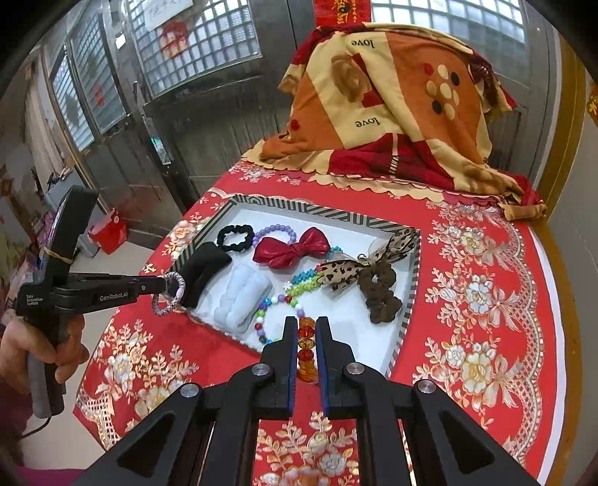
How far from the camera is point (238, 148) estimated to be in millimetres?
861

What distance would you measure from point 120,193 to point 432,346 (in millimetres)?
2244

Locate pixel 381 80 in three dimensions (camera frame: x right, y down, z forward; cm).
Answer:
(18.5, -42.9, 38.5)

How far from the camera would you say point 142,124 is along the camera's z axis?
0.79 m

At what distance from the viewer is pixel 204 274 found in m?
0.31

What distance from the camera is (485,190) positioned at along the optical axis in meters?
0.36

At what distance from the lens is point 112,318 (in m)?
0.30

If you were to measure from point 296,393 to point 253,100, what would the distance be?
34.14 inches

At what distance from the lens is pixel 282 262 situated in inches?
12.05

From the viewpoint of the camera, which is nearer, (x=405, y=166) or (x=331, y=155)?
(x=405, y=166)

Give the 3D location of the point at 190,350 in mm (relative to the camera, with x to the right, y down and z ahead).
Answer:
(-149, 114, 270)

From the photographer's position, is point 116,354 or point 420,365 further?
point 116,354

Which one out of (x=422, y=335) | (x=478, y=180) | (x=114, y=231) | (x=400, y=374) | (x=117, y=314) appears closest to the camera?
(x=400, y=374)

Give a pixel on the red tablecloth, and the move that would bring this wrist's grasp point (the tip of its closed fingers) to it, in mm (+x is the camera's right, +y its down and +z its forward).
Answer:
(482, 283), offset (266, -9, 134)

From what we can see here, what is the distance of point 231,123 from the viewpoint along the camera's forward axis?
2.514 feet

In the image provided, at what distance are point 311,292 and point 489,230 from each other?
353mm

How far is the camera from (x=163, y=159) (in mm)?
1004

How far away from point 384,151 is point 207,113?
2.457 feet

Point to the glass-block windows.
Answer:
(197, 40)
